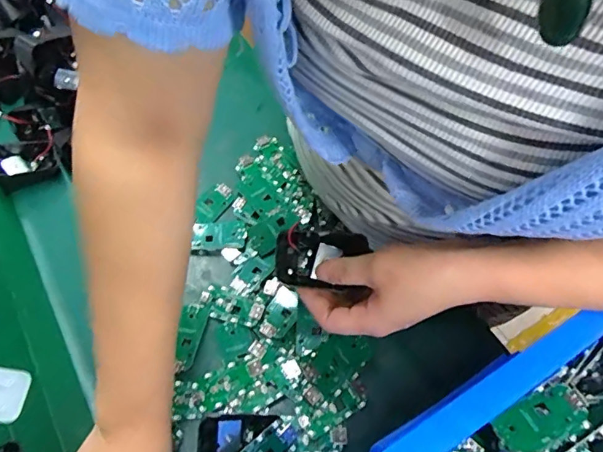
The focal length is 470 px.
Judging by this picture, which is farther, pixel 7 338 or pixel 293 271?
pixel 7 338

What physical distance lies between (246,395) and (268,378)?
0.025 metres

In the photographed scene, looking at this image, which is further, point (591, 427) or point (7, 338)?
point (7, 338)

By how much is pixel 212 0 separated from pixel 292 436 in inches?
12.47

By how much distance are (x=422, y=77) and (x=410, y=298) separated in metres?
0.152

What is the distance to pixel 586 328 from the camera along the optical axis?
30.4 cm

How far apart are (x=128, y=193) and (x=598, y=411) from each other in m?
0.354

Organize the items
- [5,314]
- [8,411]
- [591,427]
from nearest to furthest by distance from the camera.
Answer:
[591,427]
[8,411]
[5,314]

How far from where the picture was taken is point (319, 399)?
40.8 cm

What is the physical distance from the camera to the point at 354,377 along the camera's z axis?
0.423 metres

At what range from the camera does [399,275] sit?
1.001 feet

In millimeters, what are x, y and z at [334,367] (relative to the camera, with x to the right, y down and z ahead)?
(29, 125, 422)

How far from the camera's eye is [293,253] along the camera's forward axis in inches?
14.36

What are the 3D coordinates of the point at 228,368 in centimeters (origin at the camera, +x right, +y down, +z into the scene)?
(-6.4, 12.6, 41.6)

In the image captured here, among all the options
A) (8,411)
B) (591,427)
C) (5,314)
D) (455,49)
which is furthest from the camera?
(5,314)

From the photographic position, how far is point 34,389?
0.408 metres

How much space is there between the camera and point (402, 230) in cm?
36.2

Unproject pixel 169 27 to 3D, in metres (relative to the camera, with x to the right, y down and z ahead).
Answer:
(-0.059, -0.089, 0.209)

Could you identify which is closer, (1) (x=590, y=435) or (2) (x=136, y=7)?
(2) (x=136, y=7)

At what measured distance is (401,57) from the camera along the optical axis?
20.0cm

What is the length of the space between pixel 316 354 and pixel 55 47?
1.412 feet

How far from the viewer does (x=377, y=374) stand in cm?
43.1

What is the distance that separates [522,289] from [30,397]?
404 millimetres
